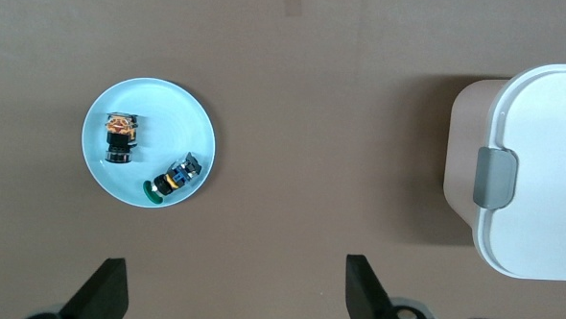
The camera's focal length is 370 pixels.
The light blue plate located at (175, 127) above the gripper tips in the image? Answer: Yes.
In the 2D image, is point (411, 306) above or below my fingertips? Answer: Below.
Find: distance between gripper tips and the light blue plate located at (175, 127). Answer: 38.6 centimeters.
